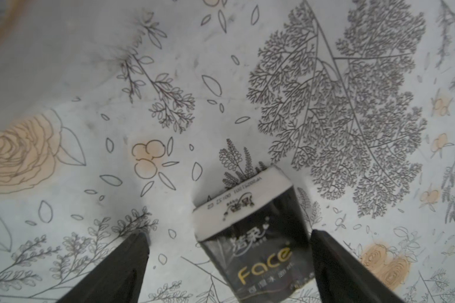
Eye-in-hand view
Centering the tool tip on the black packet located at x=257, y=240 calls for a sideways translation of 1.4 centimeters to the right.
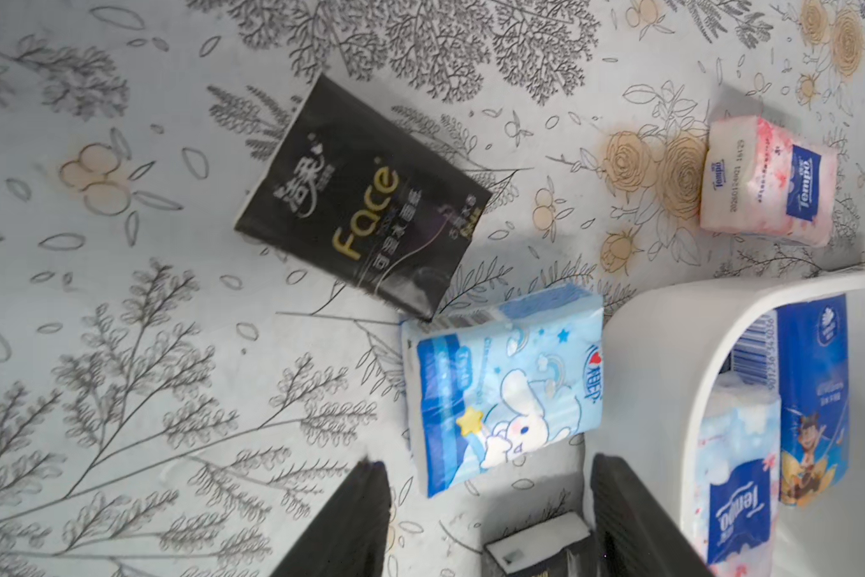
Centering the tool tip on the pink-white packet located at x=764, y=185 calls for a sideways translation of 13.2 centimeters to the right.
